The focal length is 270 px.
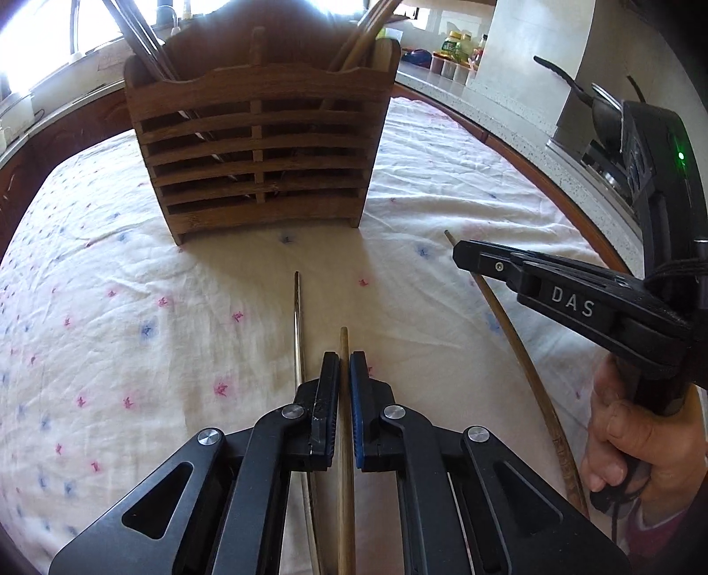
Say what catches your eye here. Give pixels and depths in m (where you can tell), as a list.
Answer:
- wok (593, 106)
- metal chopstick (298, 319): 0.148 m
- light wooden chopstick (343, 341): 0.141 m
- slatted wooden utensil holder (261, 151): 0.137 m

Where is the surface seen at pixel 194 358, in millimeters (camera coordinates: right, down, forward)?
(-77, 36, 126)

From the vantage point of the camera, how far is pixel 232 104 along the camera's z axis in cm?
10.9

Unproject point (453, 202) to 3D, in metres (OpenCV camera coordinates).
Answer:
(0.109, -0.085, 0.240)

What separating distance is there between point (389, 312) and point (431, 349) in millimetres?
34

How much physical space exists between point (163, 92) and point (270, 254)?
12.3 centimetres

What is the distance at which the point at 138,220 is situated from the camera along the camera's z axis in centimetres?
17.9

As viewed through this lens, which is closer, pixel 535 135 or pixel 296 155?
pixel 296 155

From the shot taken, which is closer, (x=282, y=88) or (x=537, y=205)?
(x=282, y=88)

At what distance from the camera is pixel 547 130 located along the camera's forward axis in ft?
1.589

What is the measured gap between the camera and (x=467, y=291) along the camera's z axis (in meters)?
0.179

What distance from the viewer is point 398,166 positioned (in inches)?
10.70

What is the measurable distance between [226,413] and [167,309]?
0.238 feet

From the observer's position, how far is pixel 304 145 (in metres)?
0.140

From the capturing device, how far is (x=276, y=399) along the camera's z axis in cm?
12.2

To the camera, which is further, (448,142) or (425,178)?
(448,142)

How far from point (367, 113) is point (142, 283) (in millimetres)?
176

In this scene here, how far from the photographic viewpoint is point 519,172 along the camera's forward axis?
13.70 inches
